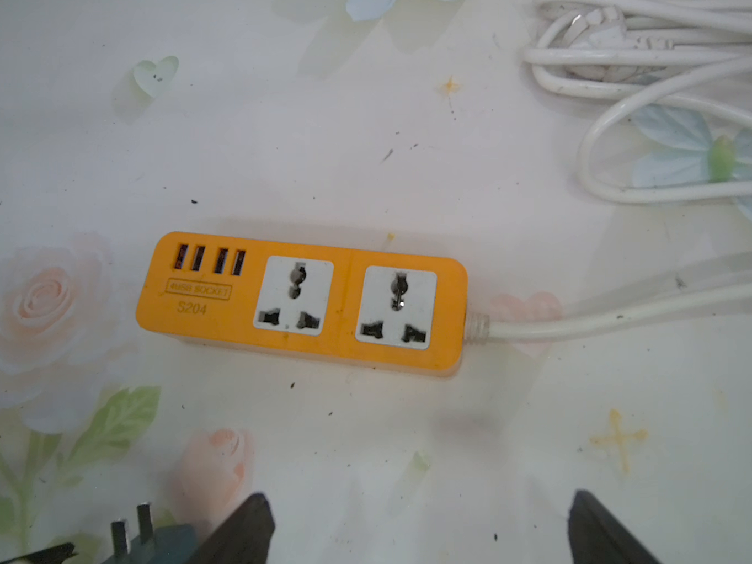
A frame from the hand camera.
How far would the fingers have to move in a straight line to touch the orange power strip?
approx. 10.0 cm
